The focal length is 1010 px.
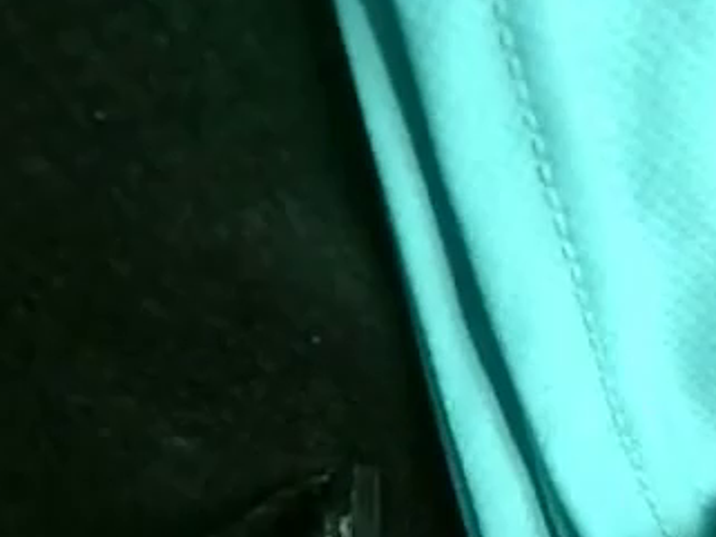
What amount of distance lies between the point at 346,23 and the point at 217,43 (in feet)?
0.044

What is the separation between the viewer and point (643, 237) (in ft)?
0.378

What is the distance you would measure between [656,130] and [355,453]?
5.1cm

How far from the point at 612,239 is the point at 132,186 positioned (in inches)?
2.10

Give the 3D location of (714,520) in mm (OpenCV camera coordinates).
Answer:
(45, 32, 124)

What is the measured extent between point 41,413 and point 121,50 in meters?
0.043

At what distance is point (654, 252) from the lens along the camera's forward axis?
0.116 m

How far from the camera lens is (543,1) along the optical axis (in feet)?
0.348

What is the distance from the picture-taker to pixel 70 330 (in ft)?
0.381

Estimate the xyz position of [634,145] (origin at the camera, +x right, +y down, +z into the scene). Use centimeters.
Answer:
(3.1, -1.4, 11.2)

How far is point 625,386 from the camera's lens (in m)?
0.119

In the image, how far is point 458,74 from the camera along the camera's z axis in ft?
0.351

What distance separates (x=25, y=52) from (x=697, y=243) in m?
0.076

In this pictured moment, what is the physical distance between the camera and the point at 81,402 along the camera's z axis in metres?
0.119

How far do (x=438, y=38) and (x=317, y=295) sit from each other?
31mm

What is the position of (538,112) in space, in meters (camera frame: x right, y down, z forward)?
(0.020, -0.017, 0.109)

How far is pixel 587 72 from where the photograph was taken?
0.109 meters

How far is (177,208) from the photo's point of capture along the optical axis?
0.112 m
